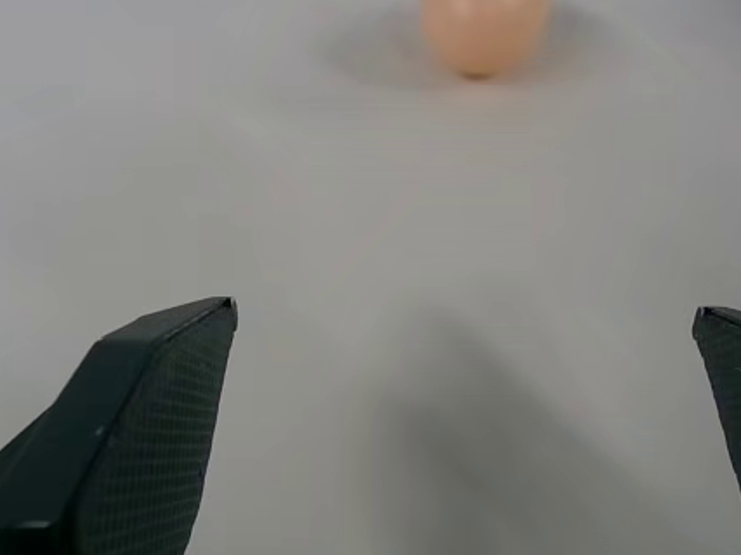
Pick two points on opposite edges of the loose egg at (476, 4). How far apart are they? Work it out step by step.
Real size ≈ 4.1 cm
Opposite edges: (420, 4), (550, 4)
Size in pixels = 550 − 420 = 130 px
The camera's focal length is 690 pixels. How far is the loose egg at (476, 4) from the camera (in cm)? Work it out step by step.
Distance = focal length × real size ÷ size in pixels = 690 × 4.1 ÷ 130 = 21.8 cm
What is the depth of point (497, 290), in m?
0.154
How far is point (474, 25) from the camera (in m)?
0.207
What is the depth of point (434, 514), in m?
0.118
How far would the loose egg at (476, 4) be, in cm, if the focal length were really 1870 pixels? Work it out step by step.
Distance = focal length × real size ÷ size in pixels = 1870 × 4.1 ÷ 130 = 59.0 cm
